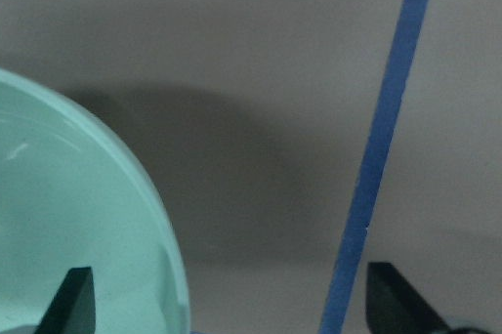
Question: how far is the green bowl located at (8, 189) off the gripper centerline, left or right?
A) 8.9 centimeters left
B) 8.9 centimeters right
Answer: A)

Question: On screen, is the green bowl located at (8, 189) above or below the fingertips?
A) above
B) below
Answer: A)

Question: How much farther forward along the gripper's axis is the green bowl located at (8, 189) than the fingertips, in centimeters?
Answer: 3.1 centimeters

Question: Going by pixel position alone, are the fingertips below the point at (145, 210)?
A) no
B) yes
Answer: B)

